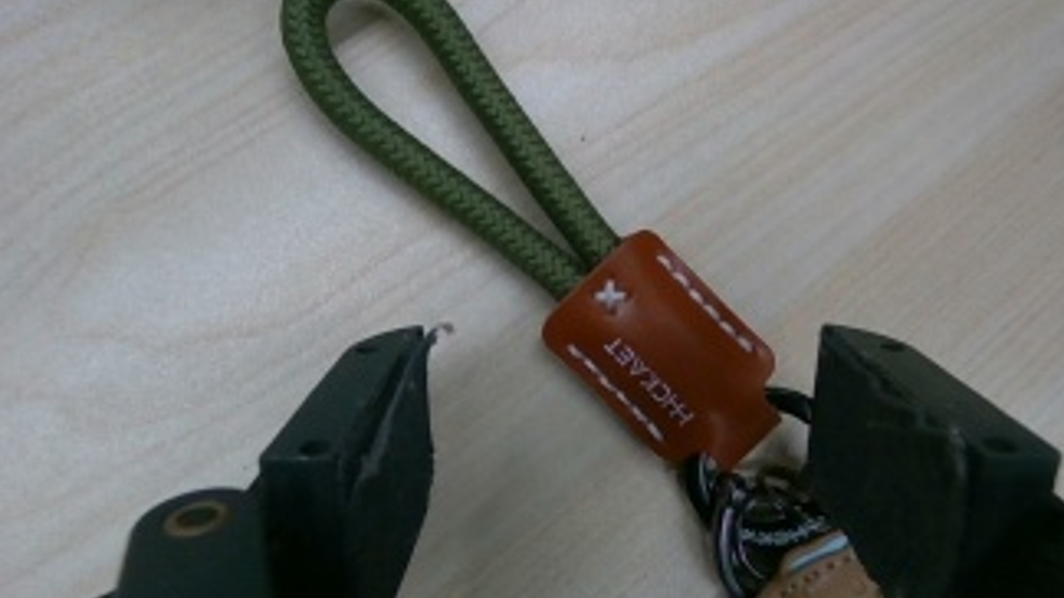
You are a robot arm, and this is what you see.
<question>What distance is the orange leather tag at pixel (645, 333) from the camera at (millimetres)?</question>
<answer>112 mm from the camera.</answer>
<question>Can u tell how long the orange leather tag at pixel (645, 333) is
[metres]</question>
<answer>I'd guess 0.038 m.</answer>
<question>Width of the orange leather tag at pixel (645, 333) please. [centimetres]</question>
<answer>Something like 2.4 cm.</answer>
